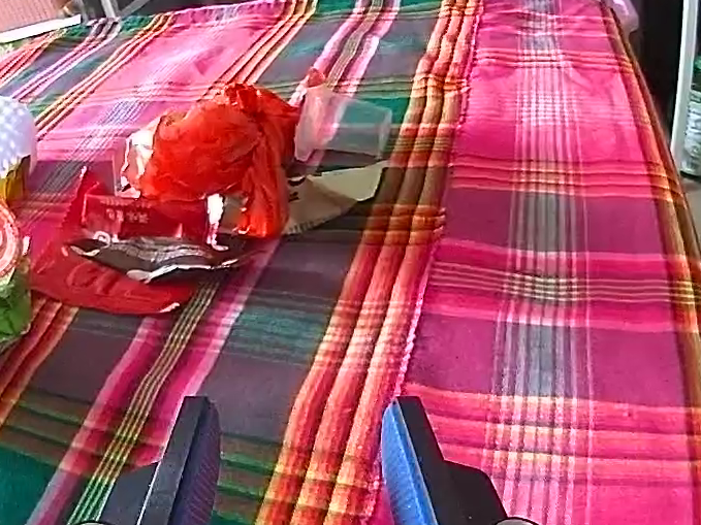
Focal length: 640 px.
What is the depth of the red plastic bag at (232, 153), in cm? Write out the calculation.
True size ≈ 5.8 cm
Endpoints: (155, 123), (285, 174)
Size in the image = √((285 - 155)² + (174 - 123)²) = 140 px
Depth = focal length × true size / size in the image = 640 × 5.8 / 140 = 26.5 cm
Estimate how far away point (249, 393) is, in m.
0.211
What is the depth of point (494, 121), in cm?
31.7
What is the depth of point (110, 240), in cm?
29.2
